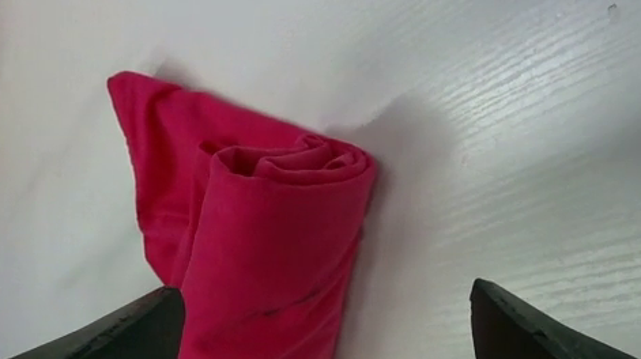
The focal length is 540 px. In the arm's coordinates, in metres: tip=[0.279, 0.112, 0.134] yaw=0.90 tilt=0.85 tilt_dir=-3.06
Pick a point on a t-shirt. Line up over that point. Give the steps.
T-shirt: pixel (263, 291)
Spot straight below the gripper: (489, 210)
Offset right in the image ≈ -0.074 m
Offset up in the image ≈ -0.033 m
Image right, in the arm's axes = (cos(yaw), sin(yaw)) = (cos(0.90), sin(0.90)) = (0.622, 0.783)
Image up, in the arm's axes = (-sin(yaw), cos(yaw)) = (-0.783, 0.622)
Move = offset right * image right + offset up * image up = -0.074 * (0.622, 0.783) + (-0.033) * (-0.783, 0.622) = (-0.020, -0.078) m
Target = tip + move = (0.279, 0.112) + (-0.020, -0.078) = (0.259, 0.034) m
Distance to move = sqrt((-0.020)^2 + (-0.078)^2) = 0.081 m
Lined up before moving (within 0.02 m)? 0.081 >= 0.02, so no
